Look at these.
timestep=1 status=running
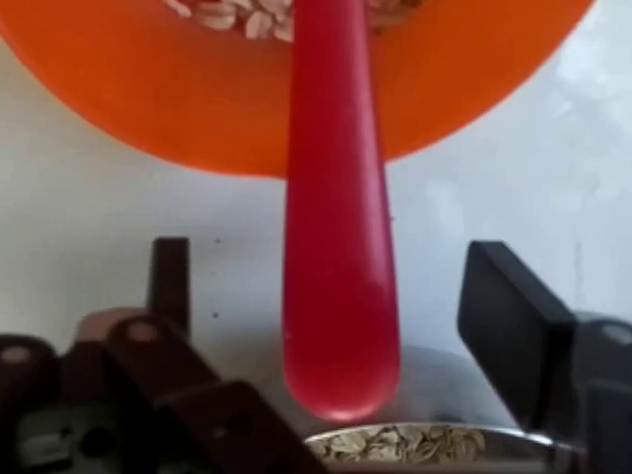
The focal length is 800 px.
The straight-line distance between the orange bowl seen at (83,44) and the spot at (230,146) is 4 centimetres.
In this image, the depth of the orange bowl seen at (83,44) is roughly 16 centimetres.
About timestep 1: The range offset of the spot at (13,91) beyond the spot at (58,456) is 8 centimetres.
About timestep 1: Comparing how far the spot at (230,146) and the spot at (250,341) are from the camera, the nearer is the spot at (230,146).
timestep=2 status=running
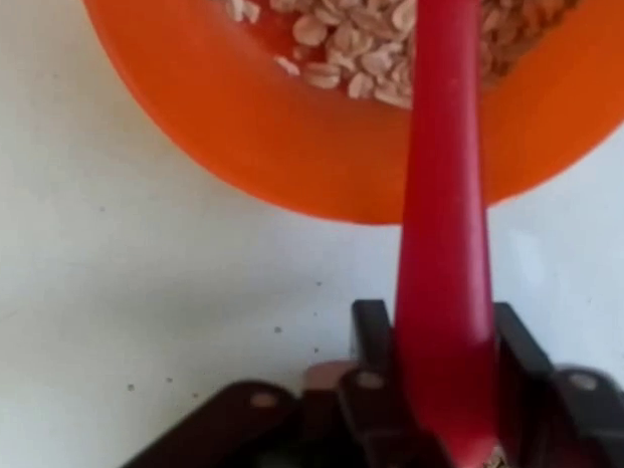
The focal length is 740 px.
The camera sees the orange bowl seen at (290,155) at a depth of 17 centimetres.
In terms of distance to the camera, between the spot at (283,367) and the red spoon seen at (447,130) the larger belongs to the spot at (283,367).
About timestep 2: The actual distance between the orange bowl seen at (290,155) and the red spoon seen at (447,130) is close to 4 centimetres.
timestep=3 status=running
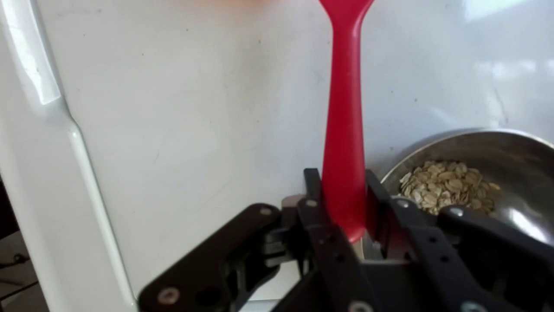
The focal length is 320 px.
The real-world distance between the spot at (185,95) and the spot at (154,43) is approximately 4 centimetres.
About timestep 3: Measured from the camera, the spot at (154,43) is 23 centimetres away.
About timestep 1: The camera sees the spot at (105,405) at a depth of 11 centimetres.
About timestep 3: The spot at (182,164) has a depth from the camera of 25 centimetres.
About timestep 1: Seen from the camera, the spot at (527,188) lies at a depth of 22 centimetres.
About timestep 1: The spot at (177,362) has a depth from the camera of 11 centimetres.
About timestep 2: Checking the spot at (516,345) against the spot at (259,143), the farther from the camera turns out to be the spot at (259,143).
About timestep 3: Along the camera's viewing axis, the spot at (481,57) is 20 centimetres out.
